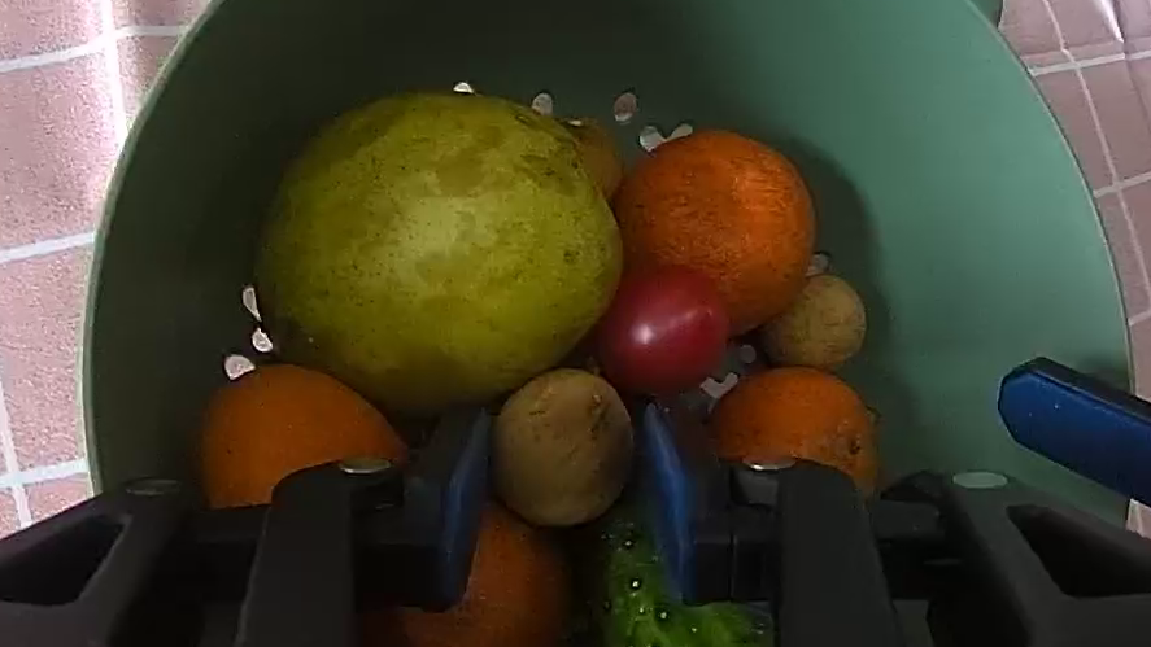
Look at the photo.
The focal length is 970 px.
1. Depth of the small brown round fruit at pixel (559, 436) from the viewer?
Estimated at 16.0 cm.
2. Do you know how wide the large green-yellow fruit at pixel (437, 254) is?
6.4 cm
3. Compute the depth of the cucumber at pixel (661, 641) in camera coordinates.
14.4 cm.
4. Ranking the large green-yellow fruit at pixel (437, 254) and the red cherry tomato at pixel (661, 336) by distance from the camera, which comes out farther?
It's the red cherry tomato.
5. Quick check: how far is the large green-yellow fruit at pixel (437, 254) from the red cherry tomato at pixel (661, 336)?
Best guess: 4.9 cm.
